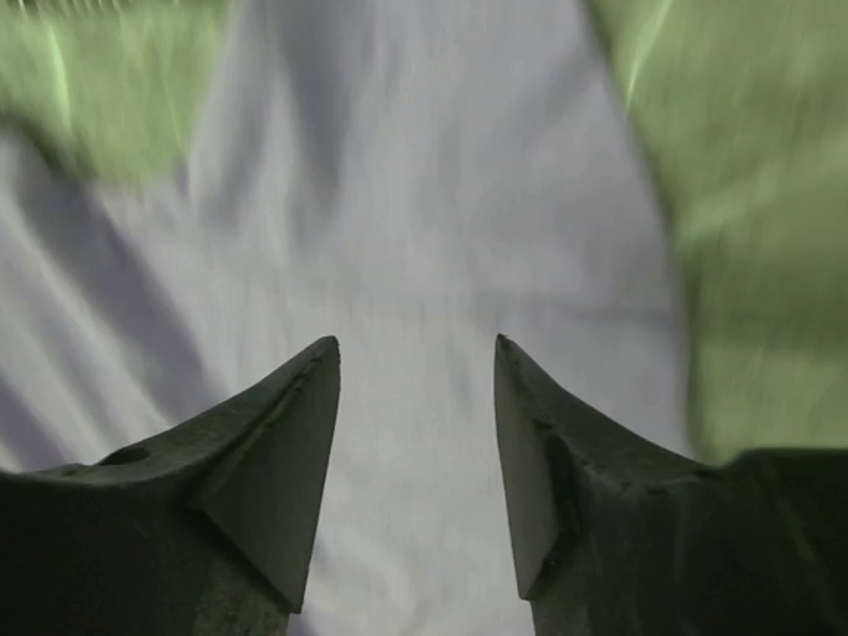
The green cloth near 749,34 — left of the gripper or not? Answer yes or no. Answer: no
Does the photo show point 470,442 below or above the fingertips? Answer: below
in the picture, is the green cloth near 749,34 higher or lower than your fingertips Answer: higher
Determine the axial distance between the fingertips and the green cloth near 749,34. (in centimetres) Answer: 7.6 cm
